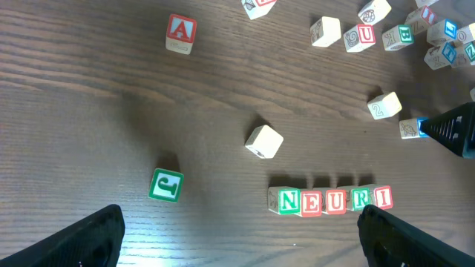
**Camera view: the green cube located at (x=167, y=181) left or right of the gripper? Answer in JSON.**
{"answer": "left"}

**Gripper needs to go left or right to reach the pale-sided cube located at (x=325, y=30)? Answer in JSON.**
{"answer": "right"}

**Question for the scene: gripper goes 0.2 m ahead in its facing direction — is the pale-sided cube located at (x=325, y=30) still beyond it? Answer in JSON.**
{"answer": true}

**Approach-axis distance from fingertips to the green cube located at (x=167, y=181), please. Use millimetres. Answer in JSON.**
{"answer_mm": 131}

